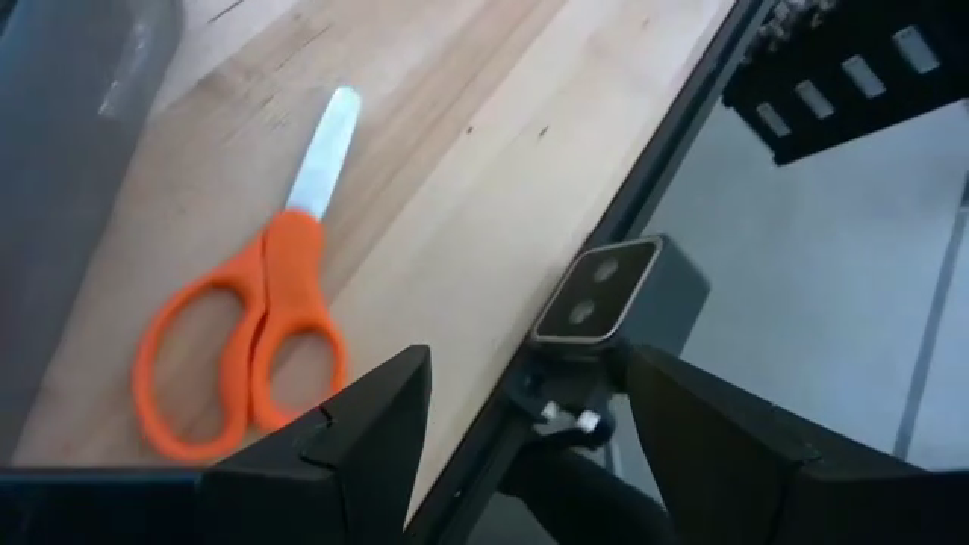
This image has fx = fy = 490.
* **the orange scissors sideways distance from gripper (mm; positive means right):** -78
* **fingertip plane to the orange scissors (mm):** 45
